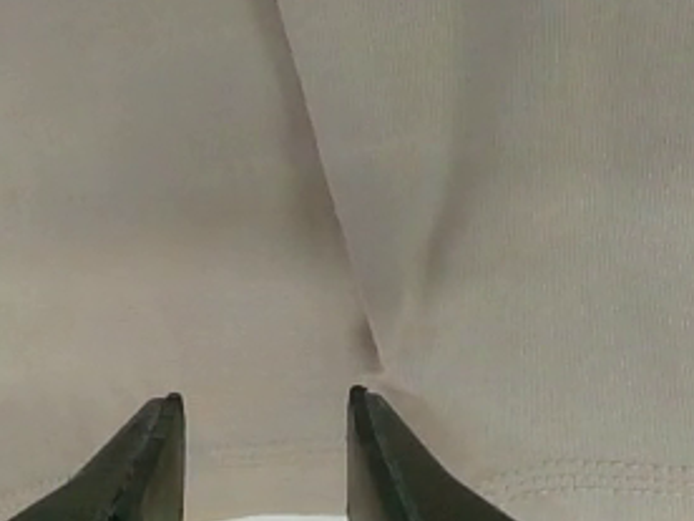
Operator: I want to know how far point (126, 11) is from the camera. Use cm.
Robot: around 16.6 centimeters
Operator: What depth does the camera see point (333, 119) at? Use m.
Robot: around 0.171 meters
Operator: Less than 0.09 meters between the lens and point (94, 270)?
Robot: no
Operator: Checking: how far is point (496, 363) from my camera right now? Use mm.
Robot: around 196 millimeters
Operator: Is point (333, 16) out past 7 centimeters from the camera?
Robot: yes
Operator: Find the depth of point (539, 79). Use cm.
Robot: around 16.0 centimeters
